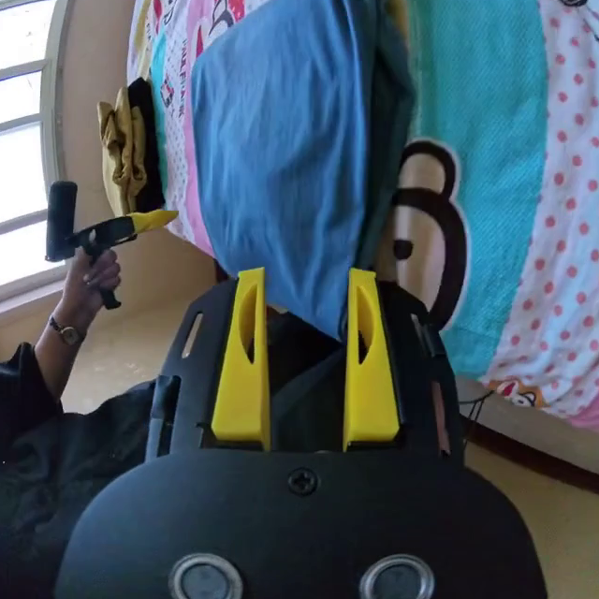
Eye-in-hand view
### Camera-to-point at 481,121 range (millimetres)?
105 mm.

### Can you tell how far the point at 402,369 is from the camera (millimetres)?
74 mm.

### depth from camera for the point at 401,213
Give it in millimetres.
162 mm.

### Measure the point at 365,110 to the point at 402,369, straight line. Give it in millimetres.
140 mm.

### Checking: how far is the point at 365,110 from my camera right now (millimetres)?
124 mm.

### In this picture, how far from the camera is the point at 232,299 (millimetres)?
98 mm.

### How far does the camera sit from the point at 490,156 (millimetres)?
111 mm.

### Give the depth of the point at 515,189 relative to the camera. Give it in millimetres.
108 mm.

